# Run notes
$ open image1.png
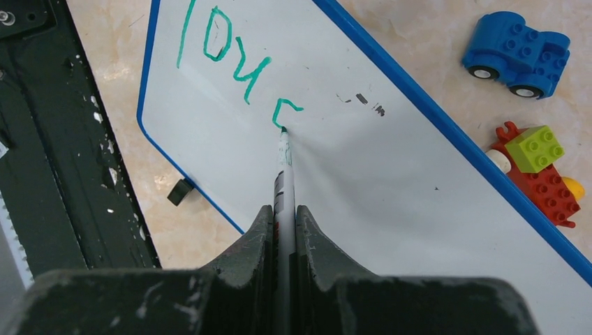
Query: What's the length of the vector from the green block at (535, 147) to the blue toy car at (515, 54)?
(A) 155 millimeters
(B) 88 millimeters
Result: B
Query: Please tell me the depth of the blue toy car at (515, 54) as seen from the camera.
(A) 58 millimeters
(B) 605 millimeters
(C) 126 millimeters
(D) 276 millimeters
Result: D
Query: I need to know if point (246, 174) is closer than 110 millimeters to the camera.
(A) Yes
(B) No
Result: B
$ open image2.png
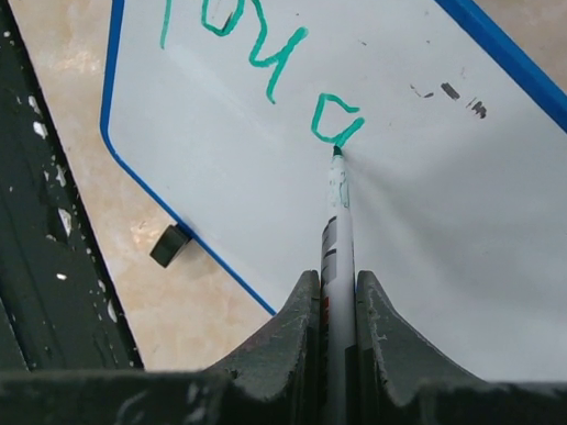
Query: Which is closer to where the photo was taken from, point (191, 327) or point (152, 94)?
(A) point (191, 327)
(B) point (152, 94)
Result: B
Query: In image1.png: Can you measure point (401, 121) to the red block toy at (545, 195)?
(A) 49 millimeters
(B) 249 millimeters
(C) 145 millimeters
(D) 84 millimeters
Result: B
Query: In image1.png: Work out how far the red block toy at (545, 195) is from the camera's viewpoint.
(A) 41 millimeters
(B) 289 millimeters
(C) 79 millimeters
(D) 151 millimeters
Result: B
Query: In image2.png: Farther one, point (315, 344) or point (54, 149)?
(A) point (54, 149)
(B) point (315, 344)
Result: A
